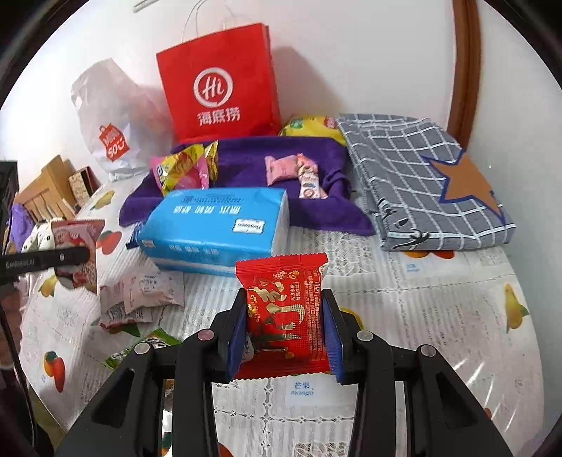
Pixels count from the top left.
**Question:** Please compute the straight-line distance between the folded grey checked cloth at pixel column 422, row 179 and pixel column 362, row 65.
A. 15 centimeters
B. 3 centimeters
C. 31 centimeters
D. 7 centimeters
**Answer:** C. 31 centimeters

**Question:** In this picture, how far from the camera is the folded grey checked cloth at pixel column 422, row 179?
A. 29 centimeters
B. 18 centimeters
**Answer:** A. 29 centimeters

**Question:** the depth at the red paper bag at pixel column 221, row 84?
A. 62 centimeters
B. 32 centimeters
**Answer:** B. 32 centimeters

